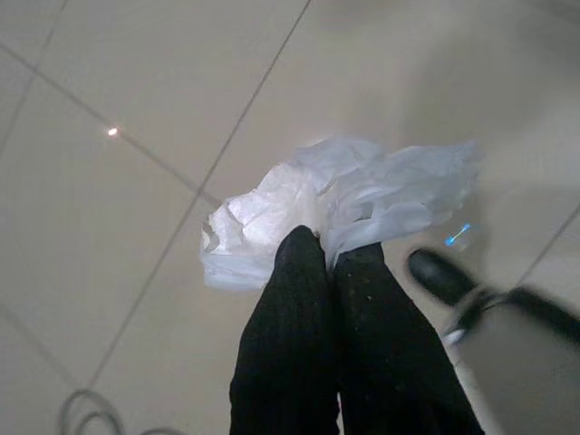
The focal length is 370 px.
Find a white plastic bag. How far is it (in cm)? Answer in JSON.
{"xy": [357, 195], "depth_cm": 9.3}
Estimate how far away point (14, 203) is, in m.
0.90
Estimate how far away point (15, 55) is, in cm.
90.1
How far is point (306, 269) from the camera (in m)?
0.07
